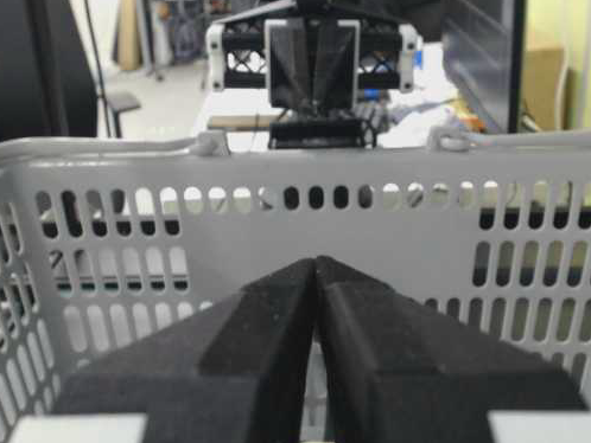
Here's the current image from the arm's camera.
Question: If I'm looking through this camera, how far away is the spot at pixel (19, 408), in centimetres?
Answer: 38.2cm

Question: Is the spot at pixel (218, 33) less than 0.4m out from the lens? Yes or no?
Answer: No

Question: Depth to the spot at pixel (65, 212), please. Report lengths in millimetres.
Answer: 419mm

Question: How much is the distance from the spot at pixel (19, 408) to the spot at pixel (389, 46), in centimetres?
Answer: 32.2cm

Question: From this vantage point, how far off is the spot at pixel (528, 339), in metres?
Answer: 0.432m

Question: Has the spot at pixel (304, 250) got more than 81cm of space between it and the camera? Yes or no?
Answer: No

